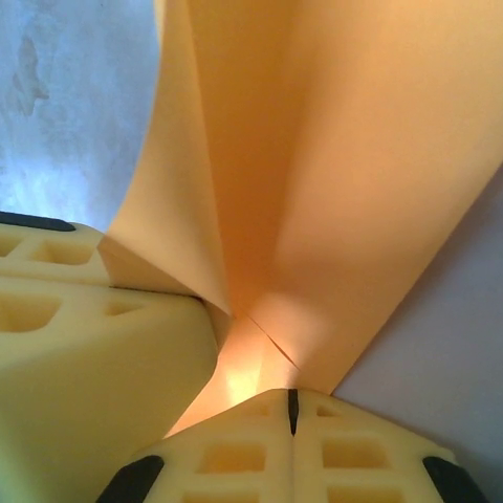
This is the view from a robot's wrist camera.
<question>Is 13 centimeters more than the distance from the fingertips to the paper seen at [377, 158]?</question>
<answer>yes</answer>
